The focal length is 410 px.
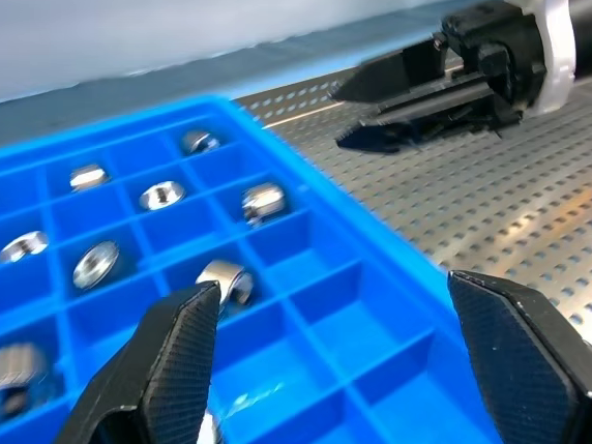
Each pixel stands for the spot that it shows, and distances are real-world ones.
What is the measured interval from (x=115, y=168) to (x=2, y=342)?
177 millimetres

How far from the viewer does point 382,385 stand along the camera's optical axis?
202 mm

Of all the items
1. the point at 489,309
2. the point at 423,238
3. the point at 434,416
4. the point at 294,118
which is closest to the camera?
the point at 489,309

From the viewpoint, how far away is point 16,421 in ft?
0.560

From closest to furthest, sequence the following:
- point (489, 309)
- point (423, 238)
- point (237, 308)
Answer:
point (489, 309)
point (237, 308)
point (423, 238)

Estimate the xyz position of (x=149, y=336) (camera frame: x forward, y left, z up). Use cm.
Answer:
(7.3, 2.7, -2.1)

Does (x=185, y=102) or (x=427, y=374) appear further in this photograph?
(x=185, y=102)

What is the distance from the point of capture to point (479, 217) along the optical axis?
341 millimetres

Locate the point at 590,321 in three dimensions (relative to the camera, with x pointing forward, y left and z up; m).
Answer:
(0.257, -0.189, -0.064)

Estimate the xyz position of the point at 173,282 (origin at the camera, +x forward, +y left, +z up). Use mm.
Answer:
(249, 76, -37)

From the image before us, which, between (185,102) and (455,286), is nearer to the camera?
(455,286)

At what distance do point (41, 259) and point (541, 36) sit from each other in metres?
0.303

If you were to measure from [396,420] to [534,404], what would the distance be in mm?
147

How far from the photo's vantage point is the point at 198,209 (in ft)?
0.984

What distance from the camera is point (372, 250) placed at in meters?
0.236

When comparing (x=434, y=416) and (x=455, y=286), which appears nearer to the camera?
(x=455, y=286)

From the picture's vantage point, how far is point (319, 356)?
0.208 m

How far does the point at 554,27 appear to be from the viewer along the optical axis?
19.1 centimetres

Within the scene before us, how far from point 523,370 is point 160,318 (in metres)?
0.068

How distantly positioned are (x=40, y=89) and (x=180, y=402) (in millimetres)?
698

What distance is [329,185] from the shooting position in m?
0.280

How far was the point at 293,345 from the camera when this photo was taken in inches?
9.22

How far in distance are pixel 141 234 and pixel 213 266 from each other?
0.196 feet
